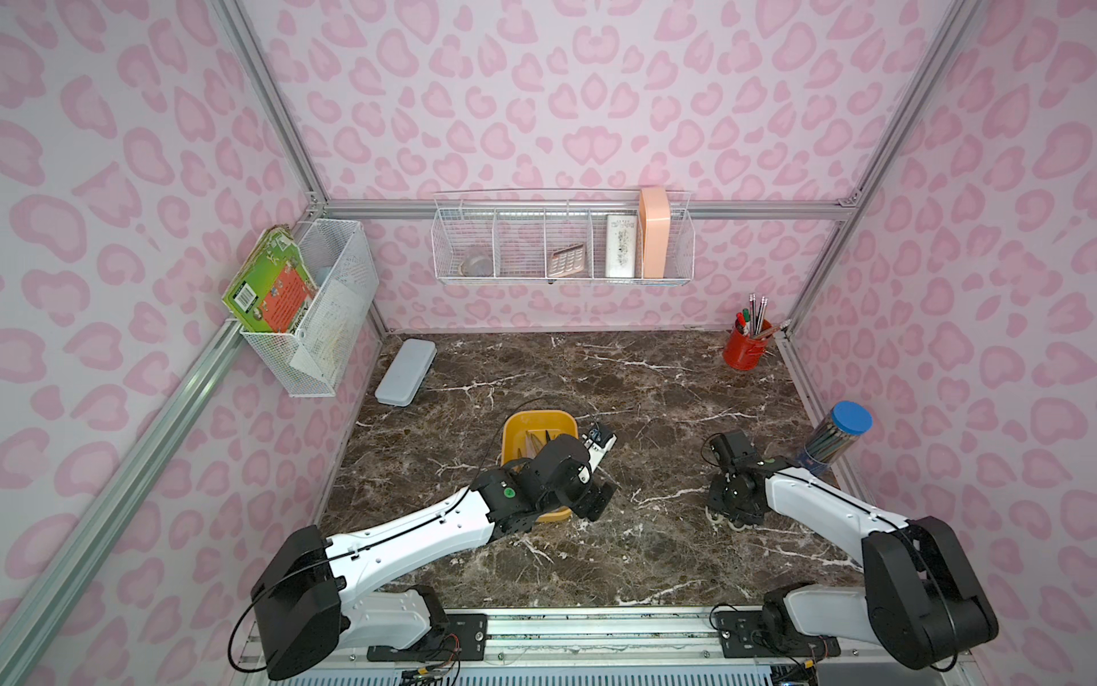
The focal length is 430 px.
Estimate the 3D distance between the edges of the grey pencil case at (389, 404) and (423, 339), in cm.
21.3
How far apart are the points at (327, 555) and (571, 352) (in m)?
0.829
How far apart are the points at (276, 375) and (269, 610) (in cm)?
46.3
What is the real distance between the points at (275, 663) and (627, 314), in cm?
104.3
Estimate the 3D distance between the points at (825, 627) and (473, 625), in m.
0.555
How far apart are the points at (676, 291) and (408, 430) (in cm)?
79.2
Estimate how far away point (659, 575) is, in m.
0.819
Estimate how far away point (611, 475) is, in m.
0.949
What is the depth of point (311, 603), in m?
0.397
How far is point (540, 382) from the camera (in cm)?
112.2
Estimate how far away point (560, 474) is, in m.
0.586
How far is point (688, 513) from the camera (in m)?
0.895
